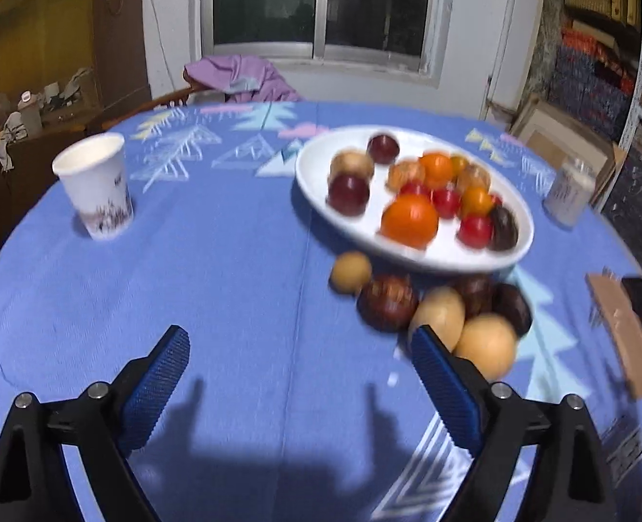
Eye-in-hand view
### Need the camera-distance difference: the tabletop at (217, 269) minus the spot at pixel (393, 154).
-0.113 meters

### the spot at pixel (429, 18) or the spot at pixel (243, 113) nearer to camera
the spot at pixel (243, 113)

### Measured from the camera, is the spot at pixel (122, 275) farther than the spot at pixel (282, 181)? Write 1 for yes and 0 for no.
0

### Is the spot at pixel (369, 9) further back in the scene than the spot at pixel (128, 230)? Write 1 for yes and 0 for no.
1

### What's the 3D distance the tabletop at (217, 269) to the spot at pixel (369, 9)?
1.457 meters

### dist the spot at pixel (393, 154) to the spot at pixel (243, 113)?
0.287 meters

